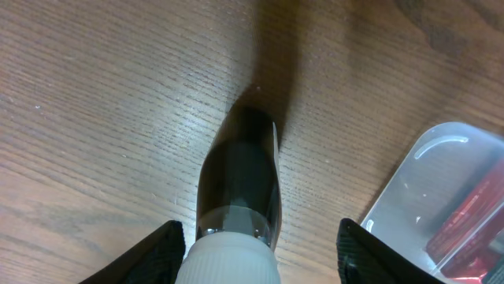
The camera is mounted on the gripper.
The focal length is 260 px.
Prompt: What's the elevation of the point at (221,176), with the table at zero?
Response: Its height is 6.9 centimeters.

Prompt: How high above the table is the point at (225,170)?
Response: It's 6.6 centimeters up.

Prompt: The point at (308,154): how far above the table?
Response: Its height is 0.0 centimeters.

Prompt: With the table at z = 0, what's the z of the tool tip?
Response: I'd estimate 7.5 centimeters.

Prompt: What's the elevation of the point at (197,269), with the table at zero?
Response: It's 10.3 centimeters up.

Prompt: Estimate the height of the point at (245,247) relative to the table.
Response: It's 9.6 centimeters up.

